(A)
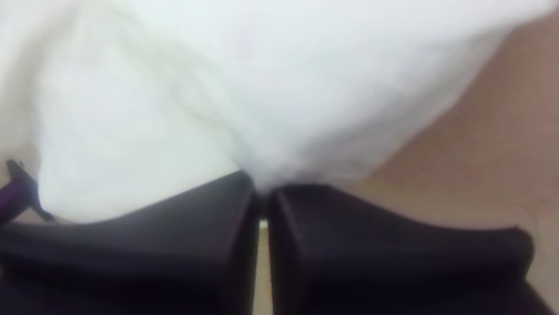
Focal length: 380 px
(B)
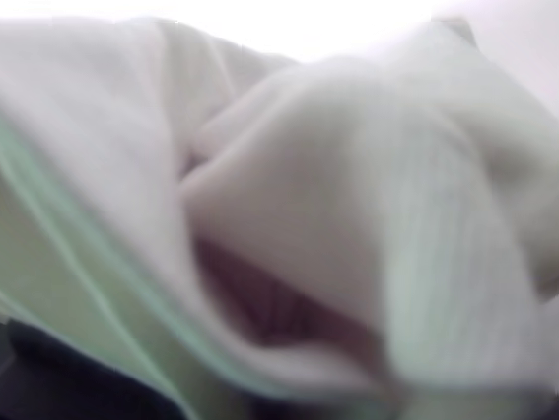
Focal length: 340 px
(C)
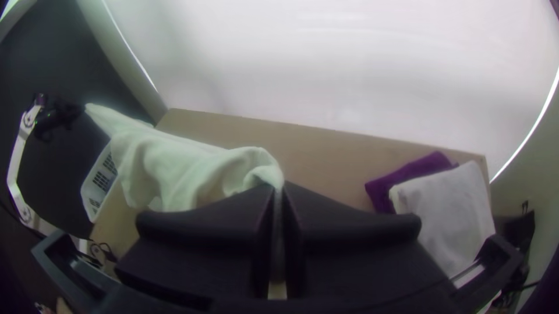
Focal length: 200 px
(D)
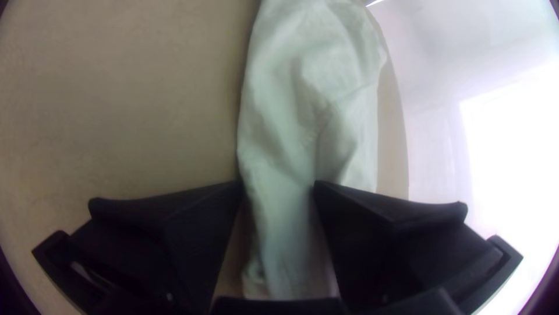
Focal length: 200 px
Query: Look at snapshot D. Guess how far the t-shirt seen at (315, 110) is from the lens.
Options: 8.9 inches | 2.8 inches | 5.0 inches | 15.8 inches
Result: 5.0 inches
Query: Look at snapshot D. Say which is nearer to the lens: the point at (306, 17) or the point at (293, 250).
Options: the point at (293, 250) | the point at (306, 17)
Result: the point at (293, 250)
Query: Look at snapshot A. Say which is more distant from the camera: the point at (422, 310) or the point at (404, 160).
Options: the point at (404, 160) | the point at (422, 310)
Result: the point at (404, 160)
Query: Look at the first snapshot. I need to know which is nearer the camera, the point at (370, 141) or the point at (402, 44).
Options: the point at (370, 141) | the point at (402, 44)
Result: the point at (402, 44)
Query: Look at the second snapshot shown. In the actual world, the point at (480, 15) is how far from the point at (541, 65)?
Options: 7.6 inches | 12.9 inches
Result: 7.6 inches
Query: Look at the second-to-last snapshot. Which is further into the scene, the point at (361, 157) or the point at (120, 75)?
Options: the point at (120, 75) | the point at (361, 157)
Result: the point at (120, 75)
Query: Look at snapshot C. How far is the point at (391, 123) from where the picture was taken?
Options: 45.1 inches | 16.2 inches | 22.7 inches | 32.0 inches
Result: 22.7 inches
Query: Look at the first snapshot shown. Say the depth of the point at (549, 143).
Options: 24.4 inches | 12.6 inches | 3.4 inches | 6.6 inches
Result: 3.4 inches
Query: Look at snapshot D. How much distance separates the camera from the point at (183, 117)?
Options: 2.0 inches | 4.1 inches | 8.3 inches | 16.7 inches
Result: 4.1 inches
